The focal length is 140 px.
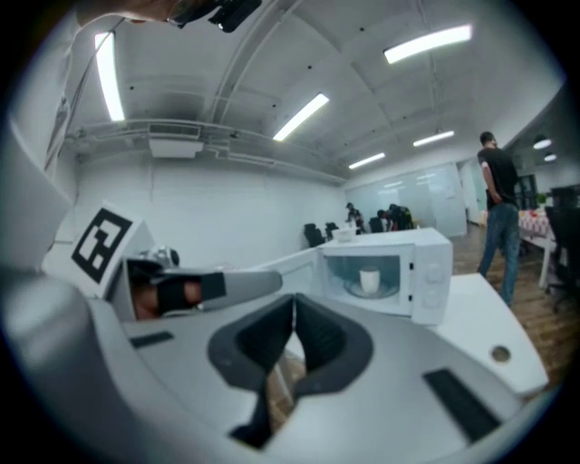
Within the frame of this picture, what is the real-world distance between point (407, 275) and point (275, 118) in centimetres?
372.3

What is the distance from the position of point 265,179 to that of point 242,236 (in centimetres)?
168.0

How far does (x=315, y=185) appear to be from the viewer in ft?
15.784

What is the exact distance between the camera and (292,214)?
394.0 cm

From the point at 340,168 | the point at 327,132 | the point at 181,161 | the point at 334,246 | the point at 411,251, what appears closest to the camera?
the point at 411,251

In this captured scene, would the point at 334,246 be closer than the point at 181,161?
Yes

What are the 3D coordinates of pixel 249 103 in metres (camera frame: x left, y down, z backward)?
(0.884, -2.527, -2.123)

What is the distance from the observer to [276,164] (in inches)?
137.68

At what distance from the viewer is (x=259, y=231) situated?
3.264 meters

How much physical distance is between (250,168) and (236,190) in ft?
2.564

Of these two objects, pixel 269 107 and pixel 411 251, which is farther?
pixel 269 107

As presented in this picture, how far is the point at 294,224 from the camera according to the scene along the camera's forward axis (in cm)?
392.6

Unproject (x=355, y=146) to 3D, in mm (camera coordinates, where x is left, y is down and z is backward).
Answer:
(-2209, -2906, -4166)

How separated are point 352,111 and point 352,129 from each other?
0.775m

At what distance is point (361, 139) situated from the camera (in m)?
3.939

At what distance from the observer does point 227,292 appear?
0.299 ft

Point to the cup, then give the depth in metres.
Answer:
[369, 279], 0.438 metres

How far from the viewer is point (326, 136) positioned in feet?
12.347
